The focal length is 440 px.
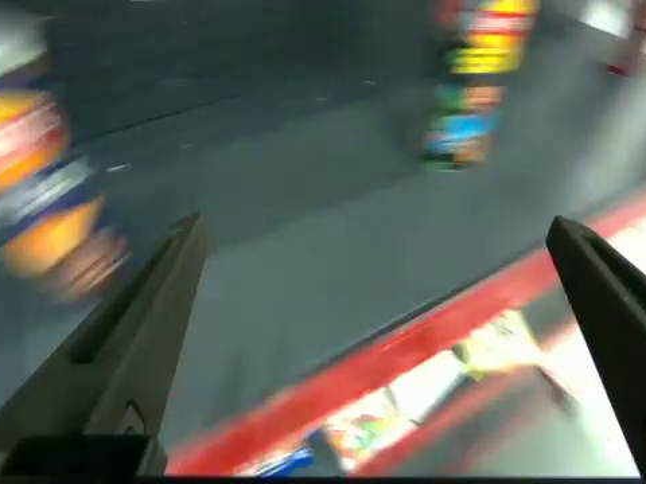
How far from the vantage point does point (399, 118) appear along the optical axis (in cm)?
52.6

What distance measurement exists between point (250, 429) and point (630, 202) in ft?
1.359

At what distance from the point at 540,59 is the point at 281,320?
556 mm

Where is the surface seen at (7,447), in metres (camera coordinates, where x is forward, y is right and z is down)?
(0.064, -0.044, 0.029)

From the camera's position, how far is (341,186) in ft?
1.481

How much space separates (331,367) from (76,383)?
0.263 meters

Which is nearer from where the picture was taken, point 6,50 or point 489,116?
point 6,50

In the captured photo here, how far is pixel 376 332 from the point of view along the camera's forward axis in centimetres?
34.0

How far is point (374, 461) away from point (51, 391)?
0.663 metres

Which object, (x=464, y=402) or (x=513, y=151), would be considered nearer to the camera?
(x=513, y=151)

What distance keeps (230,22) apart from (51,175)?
233 millimetres

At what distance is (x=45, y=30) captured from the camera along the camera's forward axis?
362 millimetres

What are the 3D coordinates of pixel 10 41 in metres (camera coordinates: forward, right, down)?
(0.240, -0.163, -0.105)

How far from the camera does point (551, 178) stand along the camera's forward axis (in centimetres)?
45.2

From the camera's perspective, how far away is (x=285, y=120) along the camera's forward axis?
521 millimetres

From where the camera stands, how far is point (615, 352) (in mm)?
91

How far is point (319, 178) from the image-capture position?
46.1 centimetres

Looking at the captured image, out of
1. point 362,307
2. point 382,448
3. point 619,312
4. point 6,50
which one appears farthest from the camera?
point 382,448

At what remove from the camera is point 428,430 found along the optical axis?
685 mm

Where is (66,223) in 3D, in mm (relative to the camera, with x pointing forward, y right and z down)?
(303, -171, -12)

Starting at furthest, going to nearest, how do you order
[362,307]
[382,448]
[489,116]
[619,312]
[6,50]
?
[382,448], [489,116], [362,307], [6,50], [619,312]

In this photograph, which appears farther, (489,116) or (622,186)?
(489,116)

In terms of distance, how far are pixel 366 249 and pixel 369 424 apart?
387 mm
